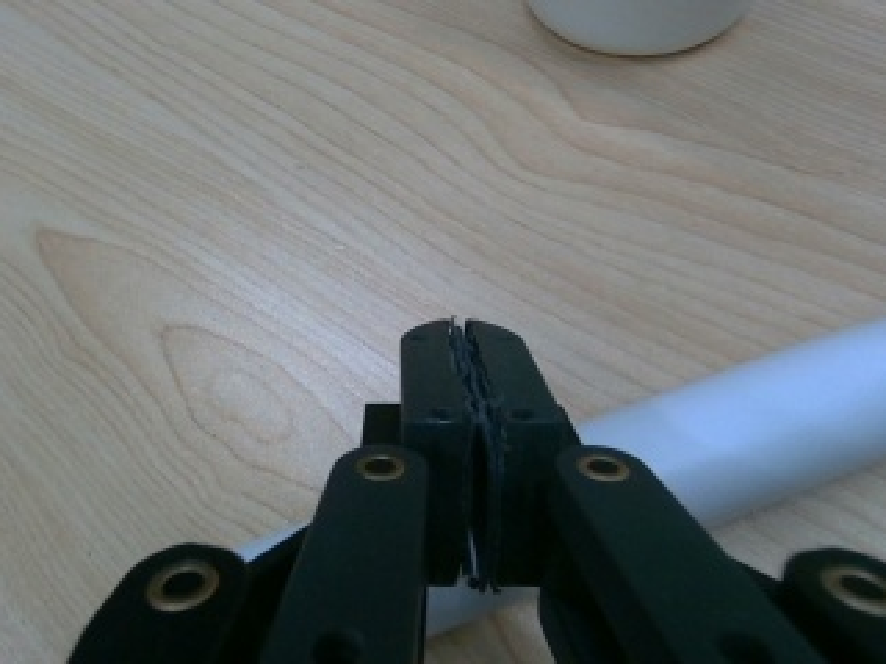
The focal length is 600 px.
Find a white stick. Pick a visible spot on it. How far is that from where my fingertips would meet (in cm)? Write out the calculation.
Where the fingertips would meet: at (453, 366), depth ~ 11.2 cm
White stick: at (790, 408), depth ~ 11.1 cm
Ahead = object depth - fingertip depth = 11.1 - 11.2 = -0.1 cm
Right of the fingertips ~ 6.2 cm
Down from the fingertips ~ 0.8 cm
Distance = sqrt(ahead**2 + right**2 + down**2) = sqrt((-0.1)**2 + 6.2**2 + 0.8**2) = 6.3 cm
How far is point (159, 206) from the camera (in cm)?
17.1
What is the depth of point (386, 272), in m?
0.152
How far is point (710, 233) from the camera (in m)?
0.147
